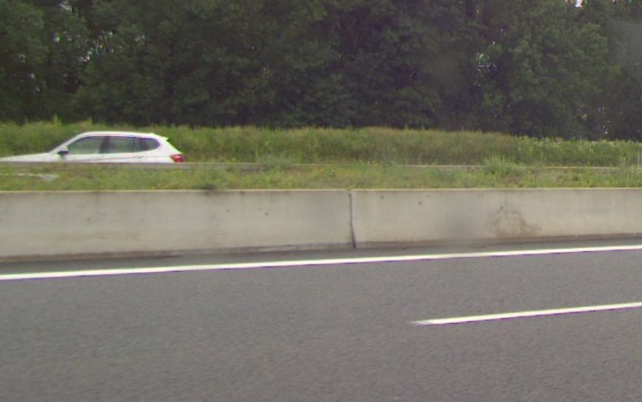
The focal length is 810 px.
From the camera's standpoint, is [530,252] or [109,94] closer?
[530,252]

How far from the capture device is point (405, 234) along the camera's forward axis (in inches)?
469

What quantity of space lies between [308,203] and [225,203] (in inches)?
44.5

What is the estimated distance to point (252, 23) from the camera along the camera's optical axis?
7330 cm

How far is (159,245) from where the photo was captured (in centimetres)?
1098

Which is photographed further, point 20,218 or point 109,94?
point 109,94

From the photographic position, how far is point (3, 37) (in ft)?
228

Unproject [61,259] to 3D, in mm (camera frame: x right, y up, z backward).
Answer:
(-2913, -628, -10241)

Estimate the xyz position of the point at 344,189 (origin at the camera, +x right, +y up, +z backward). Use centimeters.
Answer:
(36, 15, -1183)

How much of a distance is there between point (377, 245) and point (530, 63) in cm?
6901

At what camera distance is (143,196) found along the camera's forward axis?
1110 centimetres

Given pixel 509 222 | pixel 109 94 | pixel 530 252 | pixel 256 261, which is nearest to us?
pixel 256 261

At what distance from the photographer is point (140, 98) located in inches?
2756

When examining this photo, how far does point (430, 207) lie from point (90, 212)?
461 cm

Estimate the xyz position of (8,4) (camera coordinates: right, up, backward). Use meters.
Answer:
(-23.03, 14.40, -66.50)

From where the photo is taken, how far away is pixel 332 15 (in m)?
76.6

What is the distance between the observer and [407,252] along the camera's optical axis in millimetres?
10606

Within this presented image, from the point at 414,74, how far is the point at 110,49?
27360mm

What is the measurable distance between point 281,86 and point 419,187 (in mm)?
61916

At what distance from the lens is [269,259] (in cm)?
1014

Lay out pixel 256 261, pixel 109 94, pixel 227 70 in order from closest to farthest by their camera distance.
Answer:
pixel 256 261 → pixel 109 94 → pixel 227 70

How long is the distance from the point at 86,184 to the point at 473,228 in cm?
543

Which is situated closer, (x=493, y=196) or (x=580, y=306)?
(x=580, y=306)
